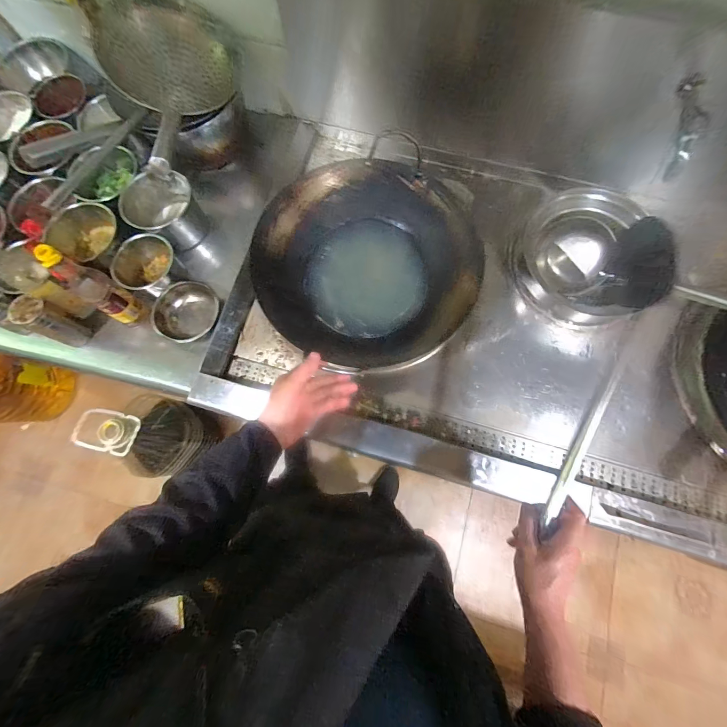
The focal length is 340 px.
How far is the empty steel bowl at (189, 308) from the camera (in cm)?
74.1
